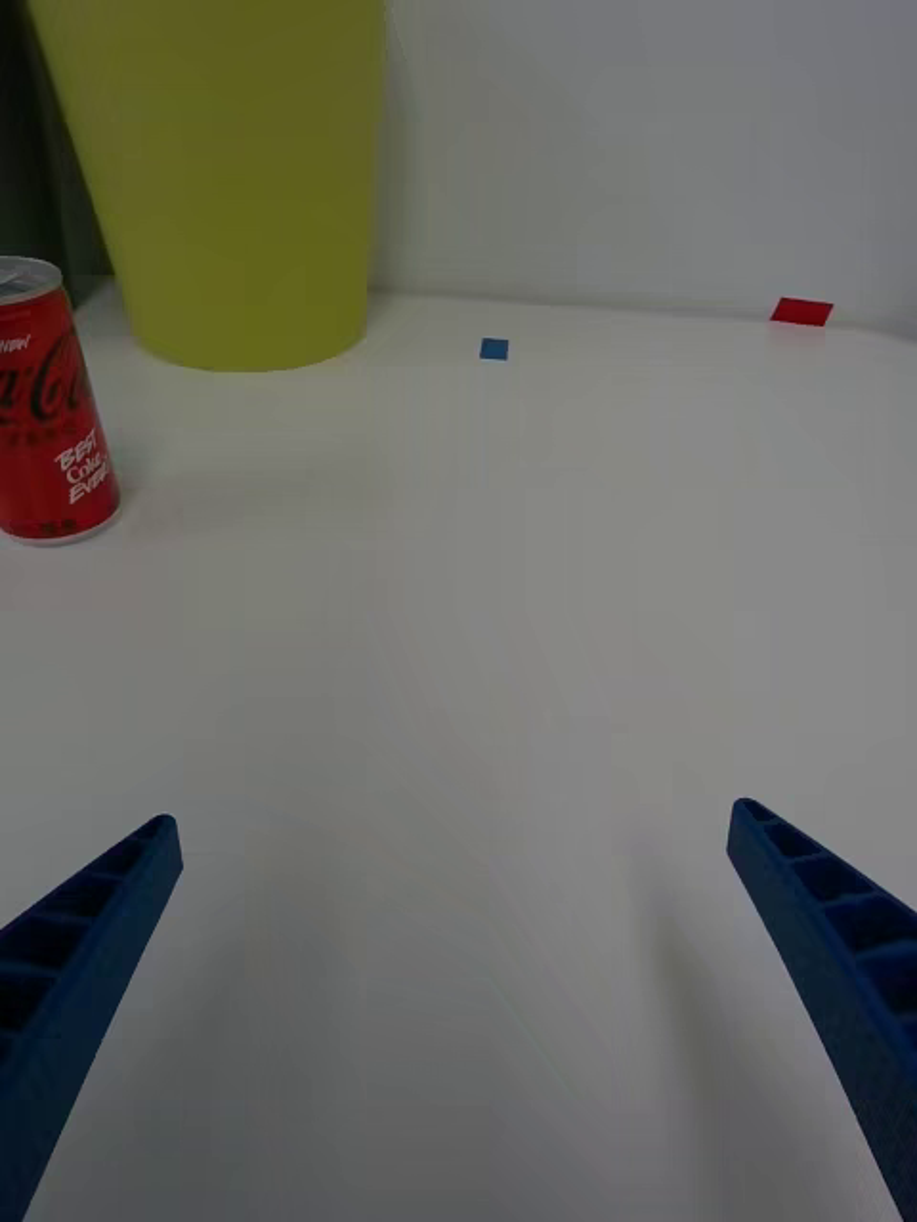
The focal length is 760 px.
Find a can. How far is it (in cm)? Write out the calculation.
Position in the image: (56, 464)
Edge pixels: (60, 272), (60, 543)
Size in the image = 543 - 272 = 271 px
True size ~ 10.7 cm
Depth = focal length * true size / size in the image = 760 * 10.7 / 271 = 30.0 cm
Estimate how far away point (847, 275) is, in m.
0.595
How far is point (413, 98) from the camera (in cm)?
51.4
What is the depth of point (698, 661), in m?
0.290
